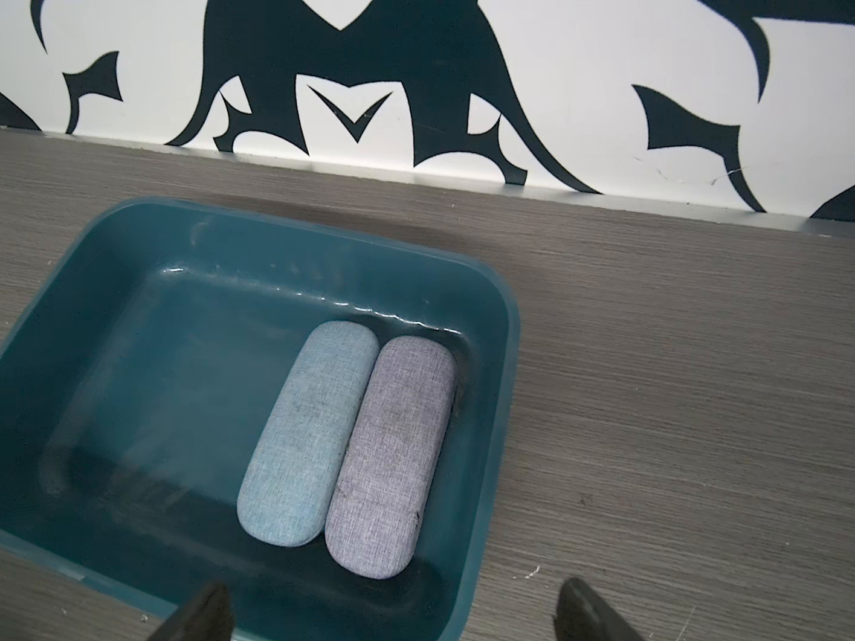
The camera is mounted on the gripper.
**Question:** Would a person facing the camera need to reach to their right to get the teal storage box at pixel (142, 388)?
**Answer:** yes

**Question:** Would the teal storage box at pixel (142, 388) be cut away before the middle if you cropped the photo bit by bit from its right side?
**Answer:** no

